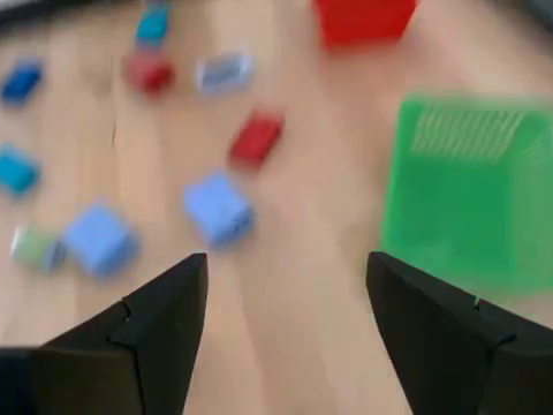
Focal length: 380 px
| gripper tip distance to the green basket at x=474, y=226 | 9.3 inches |
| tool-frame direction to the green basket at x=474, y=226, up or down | down |
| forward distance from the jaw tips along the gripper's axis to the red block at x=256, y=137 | 10.3 inches |
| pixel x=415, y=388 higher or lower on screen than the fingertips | lower |
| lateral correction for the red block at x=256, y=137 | left |
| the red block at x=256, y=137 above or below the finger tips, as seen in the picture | above |
